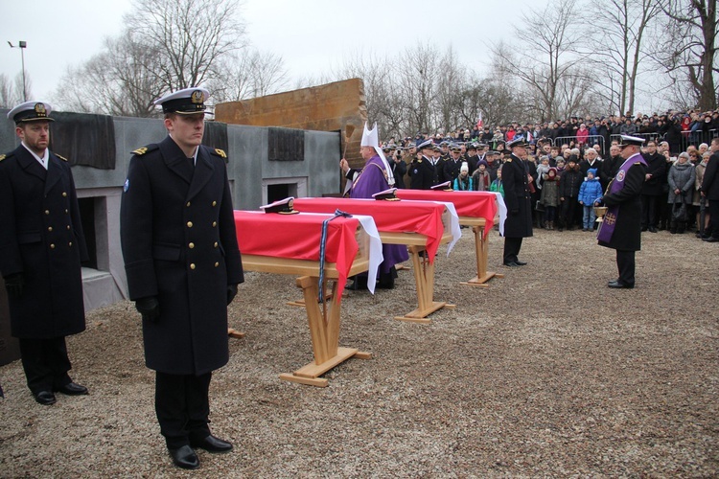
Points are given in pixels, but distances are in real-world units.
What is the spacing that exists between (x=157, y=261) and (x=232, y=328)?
10.9 ft

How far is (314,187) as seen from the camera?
1195 cm

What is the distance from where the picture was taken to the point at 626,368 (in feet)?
17.1

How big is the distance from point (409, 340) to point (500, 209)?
134 inches

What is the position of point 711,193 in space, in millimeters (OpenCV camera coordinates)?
(6507, -841, 11938)

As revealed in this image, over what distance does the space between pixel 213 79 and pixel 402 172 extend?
96.4 feet

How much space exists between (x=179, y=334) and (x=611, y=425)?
107 inches

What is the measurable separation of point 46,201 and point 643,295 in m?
6.73

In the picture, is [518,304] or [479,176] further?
[479,176]

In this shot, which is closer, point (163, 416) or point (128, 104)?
point (163, 416)

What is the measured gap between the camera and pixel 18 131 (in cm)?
469

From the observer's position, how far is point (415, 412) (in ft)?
14.3

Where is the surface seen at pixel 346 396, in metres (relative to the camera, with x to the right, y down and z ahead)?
(-0.09, 1.15, 4.73)

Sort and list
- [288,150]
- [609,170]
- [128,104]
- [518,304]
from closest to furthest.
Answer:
[518,304] < [288,150] < [609,170] < [128,104]

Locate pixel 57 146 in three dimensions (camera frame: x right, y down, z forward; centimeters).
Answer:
(-325, -101, 698)

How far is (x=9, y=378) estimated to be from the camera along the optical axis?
5195mm

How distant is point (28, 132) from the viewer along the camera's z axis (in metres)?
4.65

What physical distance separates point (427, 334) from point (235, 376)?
2.03 metres

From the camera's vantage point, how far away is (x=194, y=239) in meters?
3.47

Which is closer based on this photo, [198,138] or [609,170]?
[198,138]

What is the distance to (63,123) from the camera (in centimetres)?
706

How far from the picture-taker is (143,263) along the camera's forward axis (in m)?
3.35

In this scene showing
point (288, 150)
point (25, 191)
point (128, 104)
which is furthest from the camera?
point (128, 104)
